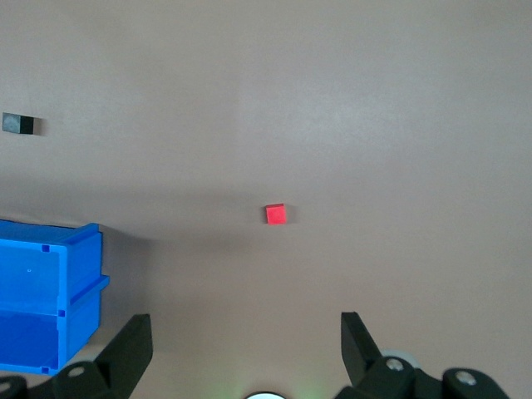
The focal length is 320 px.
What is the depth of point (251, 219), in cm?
67.5
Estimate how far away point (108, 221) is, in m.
0.688
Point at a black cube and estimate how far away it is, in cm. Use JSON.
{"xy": [18, 124], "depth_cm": 63.0}
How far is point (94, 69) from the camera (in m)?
0.639
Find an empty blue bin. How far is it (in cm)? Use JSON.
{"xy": [79, 283], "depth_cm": 60.1}
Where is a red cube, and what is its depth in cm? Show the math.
Position in the image: (274, 213)
Opposite edges: (265, 214), (286, 214)
Apparent size = 286 - 265 = 21 px
Real size: about 4.1 cm
Distance from the camera = focal length * real size / apparent size = 320 * 4.1 / 21 = 62.5 cm
